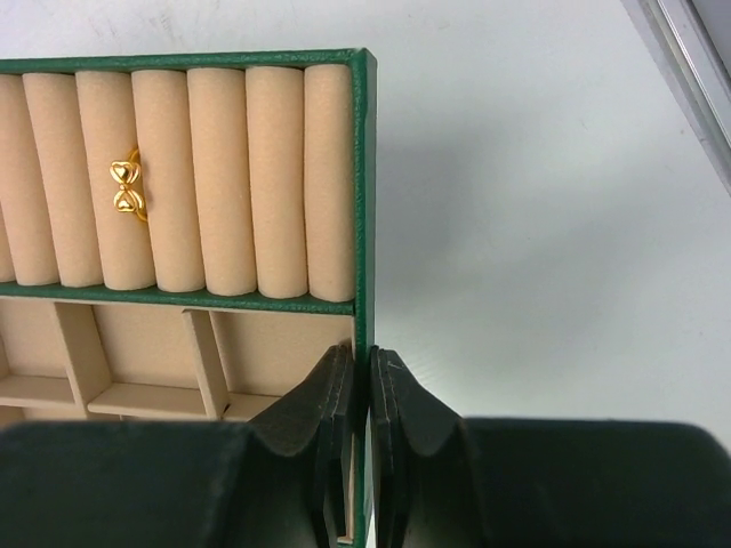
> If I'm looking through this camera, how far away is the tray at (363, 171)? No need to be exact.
Looking through the camera, the tray at (363, 171) is about 11 cm away.
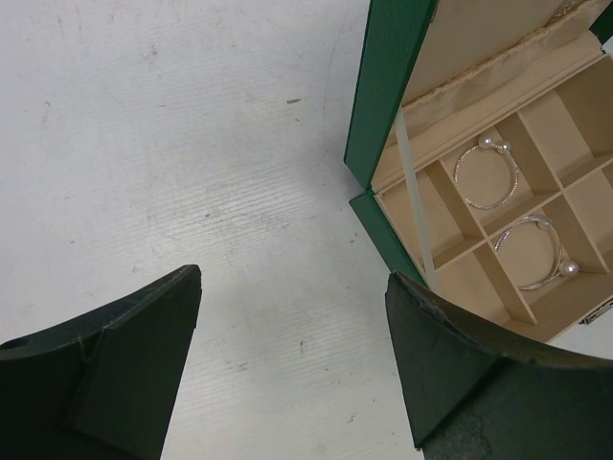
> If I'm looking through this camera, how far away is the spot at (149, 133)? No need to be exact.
Looking through the camera, the spot at (149, 133) is about 31 cm away.
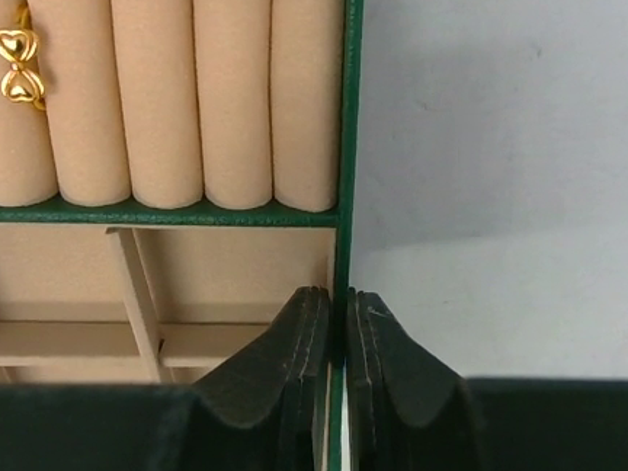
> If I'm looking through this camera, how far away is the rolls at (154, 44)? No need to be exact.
Looking through the camera, the rolls at (154, 44) is about 12 cm away.
